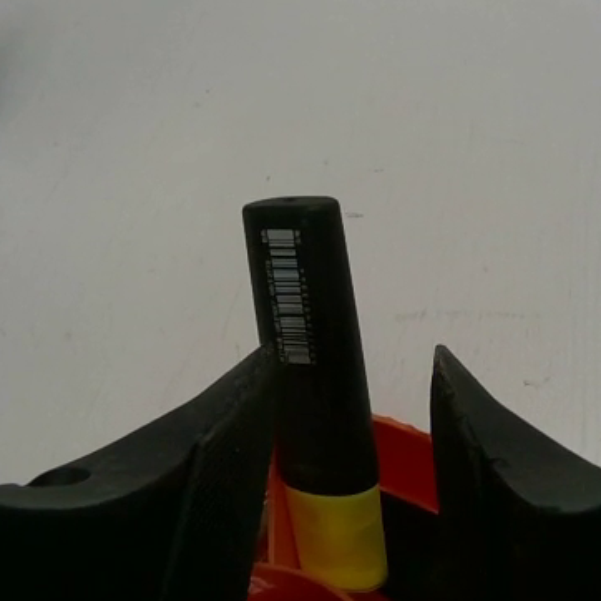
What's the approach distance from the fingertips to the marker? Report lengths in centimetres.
2.2cm
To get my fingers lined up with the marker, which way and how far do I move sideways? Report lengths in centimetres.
1.3cm left
